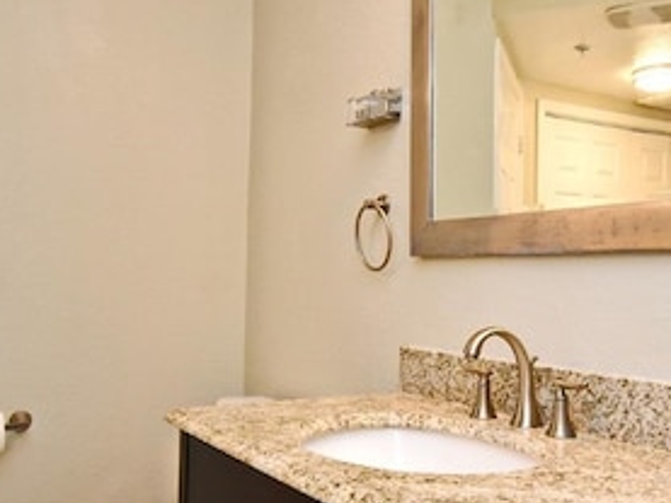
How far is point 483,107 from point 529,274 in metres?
0.36

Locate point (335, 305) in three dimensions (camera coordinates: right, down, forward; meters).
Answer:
(0.01, 0.14, 2.01)

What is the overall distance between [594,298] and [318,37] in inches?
48.5

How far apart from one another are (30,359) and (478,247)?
1.38 m

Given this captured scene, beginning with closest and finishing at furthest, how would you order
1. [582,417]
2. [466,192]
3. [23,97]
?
[582,417]
[466,192]
[23,97]

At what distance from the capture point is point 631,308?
114 centimetres

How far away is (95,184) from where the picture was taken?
7.68 ft

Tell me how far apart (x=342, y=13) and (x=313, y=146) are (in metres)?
0.35

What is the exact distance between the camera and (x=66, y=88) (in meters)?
2.31

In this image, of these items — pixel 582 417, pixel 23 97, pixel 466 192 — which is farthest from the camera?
pixel 23 97

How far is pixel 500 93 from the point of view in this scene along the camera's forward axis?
4.77 feet

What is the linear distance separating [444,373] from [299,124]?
0.97 metres

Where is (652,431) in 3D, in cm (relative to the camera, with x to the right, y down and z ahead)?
(47, 27, 107)

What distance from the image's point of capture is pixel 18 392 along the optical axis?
87.4 inches

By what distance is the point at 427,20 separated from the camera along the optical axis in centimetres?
165

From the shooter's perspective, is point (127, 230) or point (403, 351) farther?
point (127, 230)

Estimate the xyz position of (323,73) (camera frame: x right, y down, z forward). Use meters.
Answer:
(-0.02, -0.47, 2.11)

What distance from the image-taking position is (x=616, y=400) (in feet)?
3.74

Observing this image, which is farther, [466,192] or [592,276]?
[466,192]

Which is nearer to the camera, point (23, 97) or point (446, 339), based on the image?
point (446, 339)

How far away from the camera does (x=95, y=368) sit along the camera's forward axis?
2.32m

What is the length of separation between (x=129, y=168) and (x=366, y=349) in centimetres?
98

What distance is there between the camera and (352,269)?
1.94 meters
